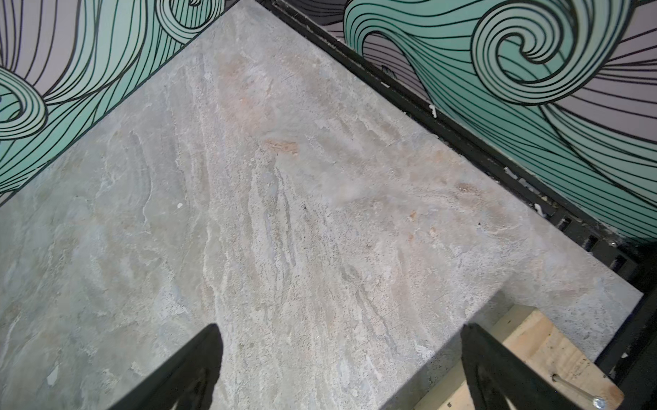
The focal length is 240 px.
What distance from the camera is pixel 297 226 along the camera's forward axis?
318mm

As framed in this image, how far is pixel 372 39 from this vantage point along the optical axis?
348mm

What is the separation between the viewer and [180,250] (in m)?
0.338

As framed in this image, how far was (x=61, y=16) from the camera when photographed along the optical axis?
15.15 inches

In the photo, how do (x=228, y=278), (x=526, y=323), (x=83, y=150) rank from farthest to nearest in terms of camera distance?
1. (x=83, y=150)
2. (x=228, y=278)
3. (x=526, y=323)

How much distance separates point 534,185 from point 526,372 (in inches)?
12.34

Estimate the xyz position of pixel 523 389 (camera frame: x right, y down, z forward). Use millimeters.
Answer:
(54, 48, 65)

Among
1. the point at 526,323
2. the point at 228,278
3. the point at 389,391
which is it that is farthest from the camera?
the point at 228,278

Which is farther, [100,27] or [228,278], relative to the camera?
[100,27]

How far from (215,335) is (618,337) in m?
0.361

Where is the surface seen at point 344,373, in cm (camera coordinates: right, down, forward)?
(1.8, 16.9, 25.9)

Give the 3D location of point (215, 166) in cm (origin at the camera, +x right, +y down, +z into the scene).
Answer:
(-17.0, -5.5, 36.9)

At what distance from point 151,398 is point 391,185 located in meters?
0.289

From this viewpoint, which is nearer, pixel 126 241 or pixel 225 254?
pixel 225 254

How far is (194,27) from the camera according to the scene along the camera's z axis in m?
0.499

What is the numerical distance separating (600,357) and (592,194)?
0.157 m

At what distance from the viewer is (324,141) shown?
351 millimetres

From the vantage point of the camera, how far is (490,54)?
0.245 m

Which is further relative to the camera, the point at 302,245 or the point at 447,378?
the point at 302,245

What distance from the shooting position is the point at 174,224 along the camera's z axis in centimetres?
35.2

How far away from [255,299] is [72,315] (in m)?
0.261

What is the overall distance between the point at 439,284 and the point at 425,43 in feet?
0.898

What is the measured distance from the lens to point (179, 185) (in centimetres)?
37.1
